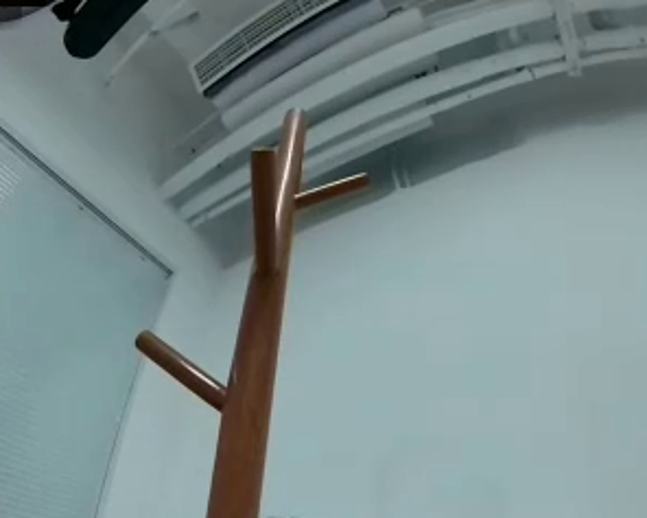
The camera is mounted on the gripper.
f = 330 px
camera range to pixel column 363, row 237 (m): 1.31
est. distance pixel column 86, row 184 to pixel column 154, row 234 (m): 0.35
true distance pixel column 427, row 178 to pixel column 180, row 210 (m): 1.09
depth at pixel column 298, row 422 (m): 0.91
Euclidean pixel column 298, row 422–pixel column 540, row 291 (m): 0.79
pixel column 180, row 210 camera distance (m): 1.53
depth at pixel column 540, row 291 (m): 0.84
